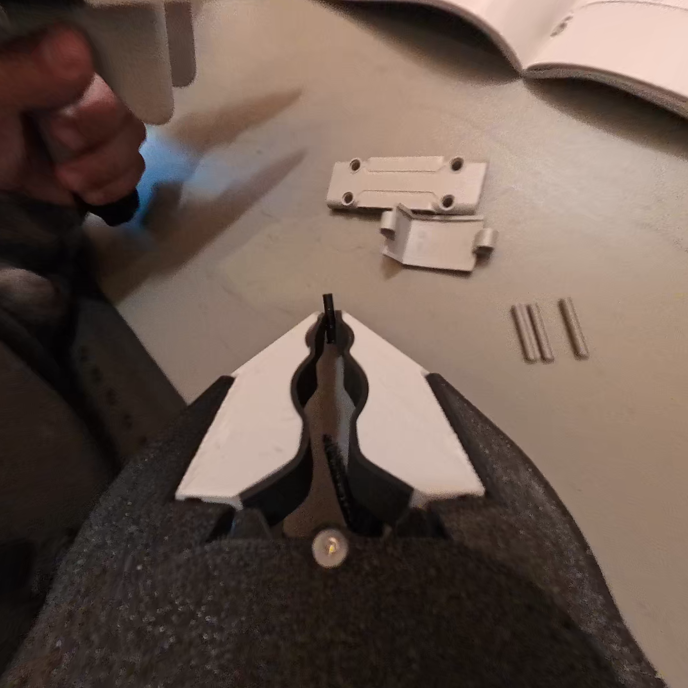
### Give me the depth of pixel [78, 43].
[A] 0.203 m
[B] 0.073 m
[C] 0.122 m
[C]

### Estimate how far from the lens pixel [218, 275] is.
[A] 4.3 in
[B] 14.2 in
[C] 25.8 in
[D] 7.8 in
[D]

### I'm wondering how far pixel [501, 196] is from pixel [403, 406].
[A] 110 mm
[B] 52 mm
[A]

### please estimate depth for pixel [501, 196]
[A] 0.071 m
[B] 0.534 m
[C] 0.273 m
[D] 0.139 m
[D]

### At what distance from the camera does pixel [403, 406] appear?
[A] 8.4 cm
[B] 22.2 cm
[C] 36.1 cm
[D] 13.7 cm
[A]

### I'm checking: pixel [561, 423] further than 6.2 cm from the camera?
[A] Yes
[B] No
[A]

